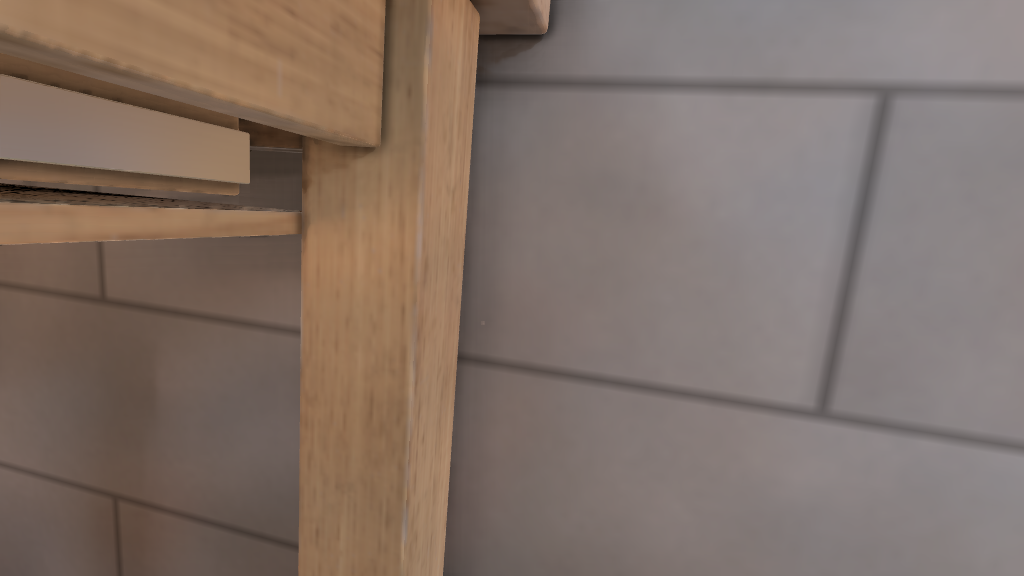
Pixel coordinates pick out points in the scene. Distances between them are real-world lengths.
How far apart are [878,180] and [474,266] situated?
25.7cm

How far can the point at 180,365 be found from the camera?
0.417 metres

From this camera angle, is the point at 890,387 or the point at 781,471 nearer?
the point at 890,387

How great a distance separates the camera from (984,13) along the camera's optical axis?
249 millimetres

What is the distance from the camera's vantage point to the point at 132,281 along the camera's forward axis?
1.367ft

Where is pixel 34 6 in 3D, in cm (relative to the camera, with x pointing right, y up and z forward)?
(-9.7, 5.7, 9.3)

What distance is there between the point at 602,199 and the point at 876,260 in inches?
6.60

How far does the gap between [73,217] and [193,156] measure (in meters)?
0.059

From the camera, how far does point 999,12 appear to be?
24.8cm

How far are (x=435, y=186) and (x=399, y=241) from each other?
0.035 meters

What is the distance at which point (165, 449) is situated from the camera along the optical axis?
1.428 ft

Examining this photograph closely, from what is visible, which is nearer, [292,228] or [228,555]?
[292,228]

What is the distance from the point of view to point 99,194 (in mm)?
255

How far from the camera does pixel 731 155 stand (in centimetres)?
28.8

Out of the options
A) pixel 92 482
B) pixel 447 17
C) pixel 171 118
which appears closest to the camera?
pixel 171 118

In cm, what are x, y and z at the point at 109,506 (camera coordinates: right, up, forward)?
(-40.6, -22.1, 46.4)

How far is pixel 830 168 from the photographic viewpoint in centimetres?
27.6

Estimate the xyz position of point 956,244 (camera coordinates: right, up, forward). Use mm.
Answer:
(258, 25, 266)

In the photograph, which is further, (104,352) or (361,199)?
(104,352)

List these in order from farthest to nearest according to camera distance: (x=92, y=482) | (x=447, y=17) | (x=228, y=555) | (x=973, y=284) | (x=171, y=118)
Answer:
1. (x=92, y=482)
2. (x=228, y=555)
3. (x=973, y=284)
4. (x=447, y=17)
5. (x=171, y=118)

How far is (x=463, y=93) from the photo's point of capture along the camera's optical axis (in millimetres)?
263

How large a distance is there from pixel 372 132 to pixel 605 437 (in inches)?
9.95

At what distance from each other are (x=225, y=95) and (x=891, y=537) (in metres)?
0.427
